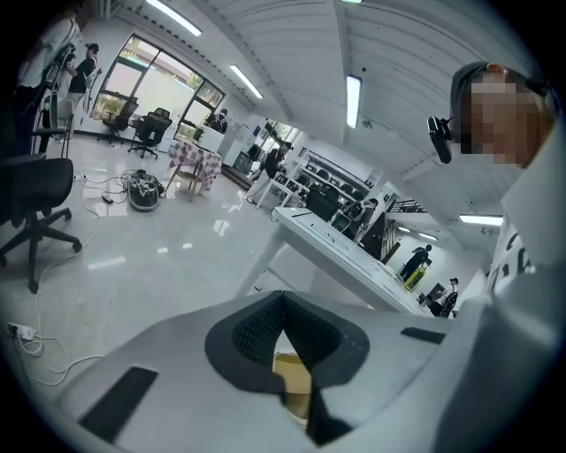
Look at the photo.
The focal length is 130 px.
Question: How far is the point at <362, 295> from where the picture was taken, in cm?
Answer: 32.6 centimeters

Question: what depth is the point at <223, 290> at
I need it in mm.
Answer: 886 millimeters

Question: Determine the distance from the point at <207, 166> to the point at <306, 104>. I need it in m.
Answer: 3.039 meters

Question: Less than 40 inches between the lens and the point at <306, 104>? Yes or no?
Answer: no

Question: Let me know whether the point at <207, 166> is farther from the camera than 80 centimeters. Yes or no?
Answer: yes

